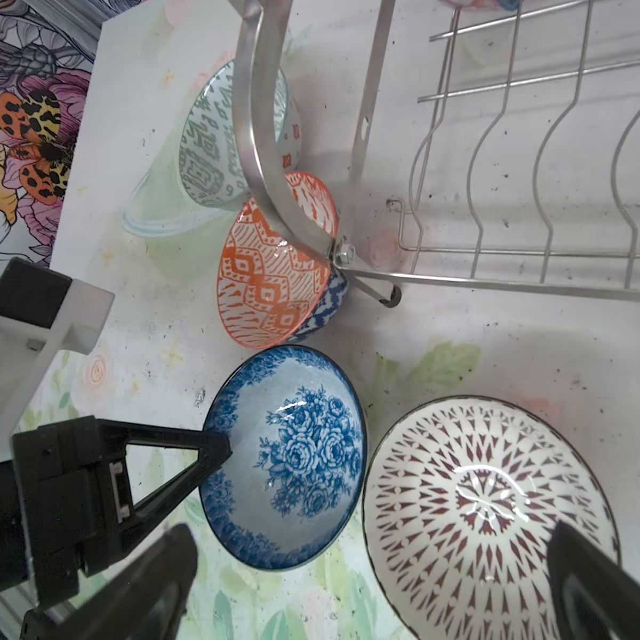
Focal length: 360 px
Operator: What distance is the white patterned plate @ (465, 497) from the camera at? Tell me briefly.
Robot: About 0.21 m from the camera.
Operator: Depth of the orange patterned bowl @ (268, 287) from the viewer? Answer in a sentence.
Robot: I'd say 0.29 m.
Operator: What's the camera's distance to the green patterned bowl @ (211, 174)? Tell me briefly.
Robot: 0.32 m, roughly.
